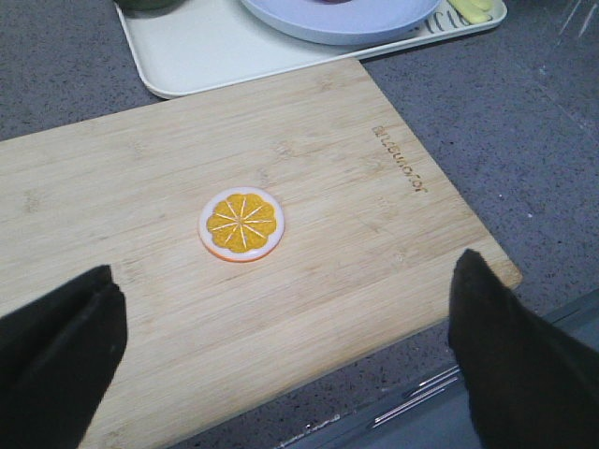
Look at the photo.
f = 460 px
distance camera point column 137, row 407 243mm
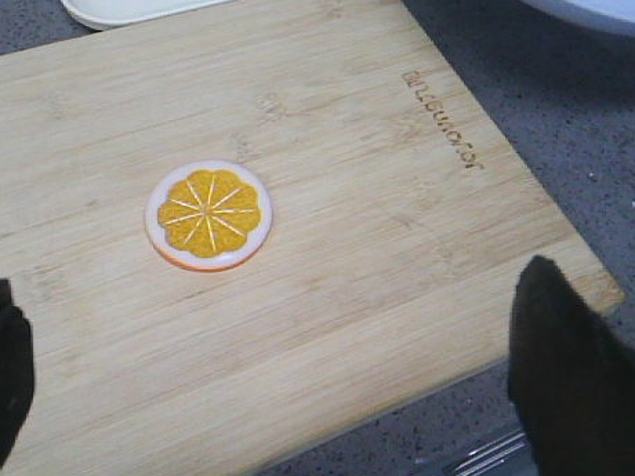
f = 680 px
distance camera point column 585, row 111 376mm
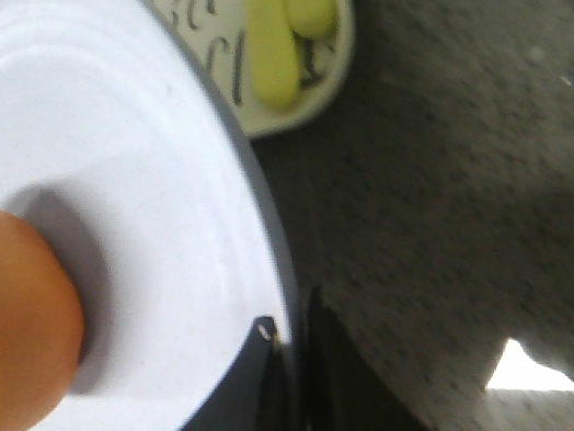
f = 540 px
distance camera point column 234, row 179 101mm
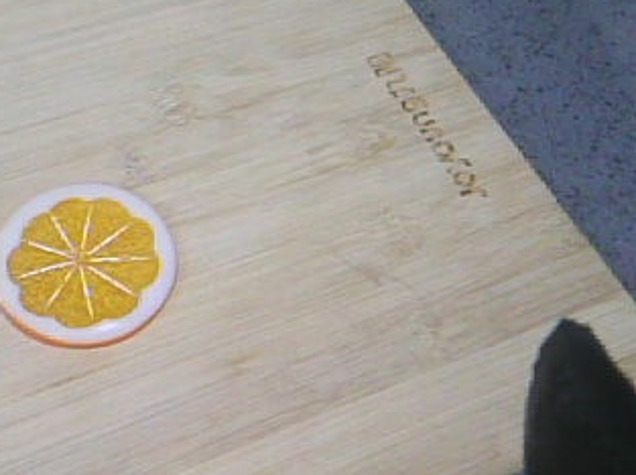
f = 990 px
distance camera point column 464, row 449 294mm
